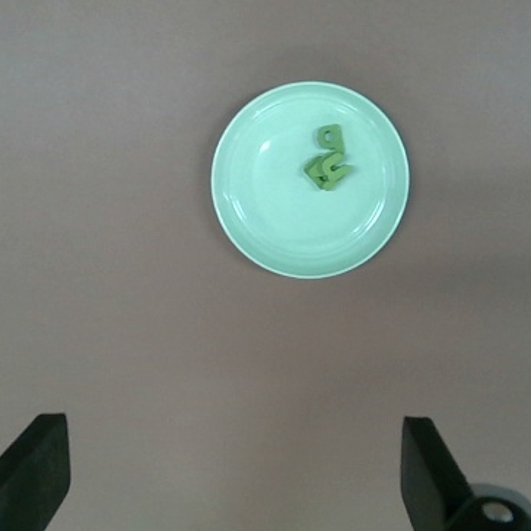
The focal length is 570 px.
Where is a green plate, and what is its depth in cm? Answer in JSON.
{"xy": [292, 228], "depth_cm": 60.5}
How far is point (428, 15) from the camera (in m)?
0.566
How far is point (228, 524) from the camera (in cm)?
67.9
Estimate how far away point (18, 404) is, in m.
0.653
